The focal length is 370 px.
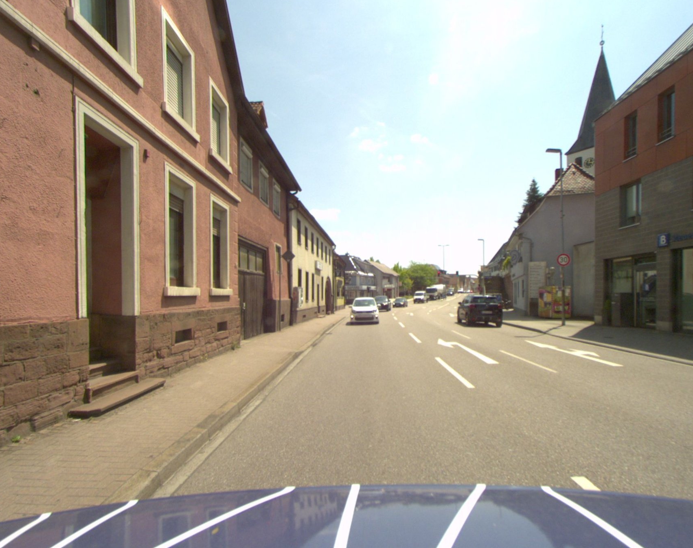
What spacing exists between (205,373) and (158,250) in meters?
2.65

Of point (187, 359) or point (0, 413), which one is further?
point (187, 359)

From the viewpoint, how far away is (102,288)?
5.50m

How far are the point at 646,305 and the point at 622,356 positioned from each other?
31.2ft

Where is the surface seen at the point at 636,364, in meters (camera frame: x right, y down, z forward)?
(6.77, 2.11, 8.35)

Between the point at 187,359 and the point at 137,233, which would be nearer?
the point at 137,233

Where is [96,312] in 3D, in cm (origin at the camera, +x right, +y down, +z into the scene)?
(-364, 57, 548)

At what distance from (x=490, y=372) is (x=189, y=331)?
6.02 m

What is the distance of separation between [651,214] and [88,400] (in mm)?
17950

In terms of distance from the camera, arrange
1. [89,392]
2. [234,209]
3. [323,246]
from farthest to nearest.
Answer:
[323,246] > [234,209] > [89,392]

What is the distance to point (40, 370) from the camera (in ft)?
12.8

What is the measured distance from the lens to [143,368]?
573 cm

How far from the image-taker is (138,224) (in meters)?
5.80

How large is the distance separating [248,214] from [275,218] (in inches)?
147

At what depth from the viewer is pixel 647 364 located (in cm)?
816

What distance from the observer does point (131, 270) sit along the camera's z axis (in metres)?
5.57

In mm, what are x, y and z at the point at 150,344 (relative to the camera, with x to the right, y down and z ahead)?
(-3115, 1130, 5912)

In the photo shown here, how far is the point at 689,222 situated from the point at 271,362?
1429 centimetres

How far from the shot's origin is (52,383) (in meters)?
4.03

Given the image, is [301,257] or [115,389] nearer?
[115,389]

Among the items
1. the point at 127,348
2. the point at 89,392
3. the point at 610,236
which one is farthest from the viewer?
the point at 610,236

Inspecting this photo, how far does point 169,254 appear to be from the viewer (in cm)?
759

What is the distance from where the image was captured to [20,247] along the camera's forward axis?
12.4 feet
